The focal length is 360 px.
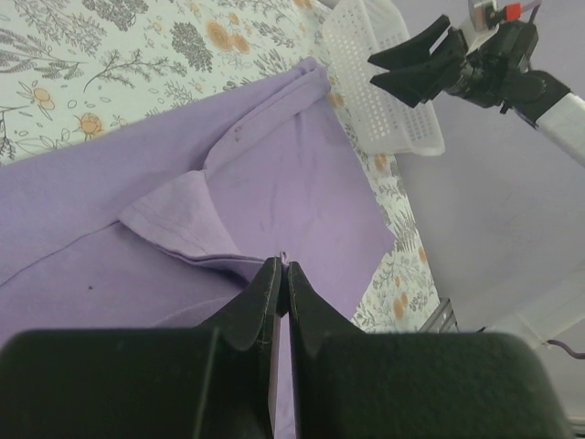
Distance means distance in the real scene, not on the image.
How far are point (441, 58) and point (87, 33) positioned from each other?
441 millimetres

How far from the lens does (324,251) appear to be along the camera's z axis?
0.513 meters

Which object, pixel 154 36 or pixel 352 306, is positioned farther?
pixel 352 306

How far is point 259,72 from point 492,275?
0.678 meters

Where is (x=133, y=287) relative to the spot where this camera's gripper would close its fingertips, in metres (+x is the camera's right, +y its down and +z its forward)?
(-0.124, 0.036, 0.147)

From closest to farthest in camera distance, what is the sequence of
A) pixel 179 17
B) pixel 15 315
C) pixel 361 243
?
pixel 15 315 < pixel 179 17 < pixel 361 243

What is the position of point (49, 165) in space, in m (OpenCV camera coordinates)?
(-0.176, -0.042, 0.265)

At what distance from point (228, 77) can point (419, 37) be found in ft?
0.996

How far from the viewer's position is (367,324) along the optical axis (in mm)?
558

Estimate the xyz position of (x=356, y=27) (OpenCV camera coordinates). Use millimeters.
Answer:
(128, -348, 635)

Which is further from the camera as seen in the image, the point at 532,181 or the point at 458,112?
the point at 458,112

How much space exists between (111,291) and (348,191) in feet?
1.420

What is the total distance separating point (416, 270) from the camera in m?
0.771

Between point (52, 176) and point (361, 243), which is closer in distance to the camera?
point (52, 176)

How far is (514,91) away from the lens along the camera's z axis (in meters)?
0.495

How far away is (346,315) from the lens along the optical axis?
514 millimetres

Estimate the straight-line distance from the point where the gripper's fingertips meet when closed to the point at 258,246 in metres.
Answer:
0.265

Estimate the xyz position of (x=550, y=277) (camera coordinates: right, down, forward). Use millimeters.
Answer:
(558, 115, 744)

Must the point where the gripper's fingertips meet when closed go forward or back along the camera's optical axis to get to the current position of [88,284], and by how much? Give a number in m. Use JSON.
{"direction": "forward", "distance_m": 0.118}

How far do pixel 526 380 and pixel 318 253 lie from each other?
471 mm

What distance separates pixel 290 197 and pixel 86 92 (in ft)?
0.868

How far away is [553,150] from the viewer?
0.706 m

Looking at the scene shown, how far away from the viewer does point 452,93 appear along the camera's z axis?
0.547 m

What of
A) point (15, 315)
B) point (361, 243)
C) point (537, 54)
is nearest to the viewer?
point (15, 315)

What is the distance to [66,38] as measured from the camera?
0.985 feet

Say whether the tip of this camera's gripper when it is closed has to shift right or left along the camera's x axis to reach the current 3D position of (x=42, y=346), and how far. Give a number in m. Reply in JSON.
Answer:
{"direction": "left", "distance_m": 0.020}

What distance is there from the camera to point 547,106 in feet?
1.583
